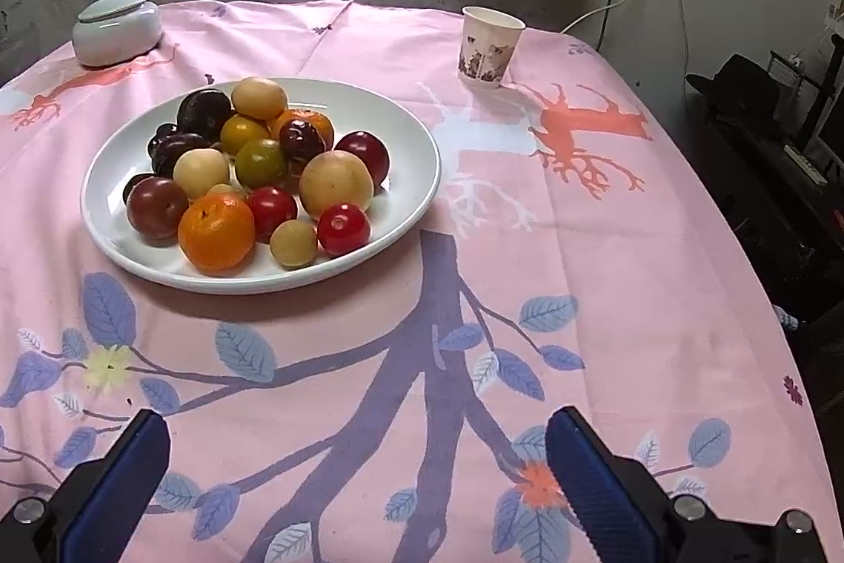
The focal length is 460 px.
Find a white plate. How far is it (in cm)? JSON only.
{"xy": [411, 185], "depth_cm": 30.7}
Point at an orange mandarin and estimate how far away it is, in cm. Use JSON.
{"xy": [216, 231], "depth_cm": 23.8}
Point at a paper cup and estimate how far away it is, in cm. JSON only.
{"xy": [489, 44], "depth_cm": 43.1}
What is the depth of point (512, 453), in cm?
19.8
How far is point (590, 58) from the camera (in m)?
0.571
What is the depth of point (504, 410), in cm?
21.4
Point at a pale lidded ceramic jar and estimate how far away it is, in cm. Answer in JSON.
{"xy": [116, 30], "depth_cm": 48.1}
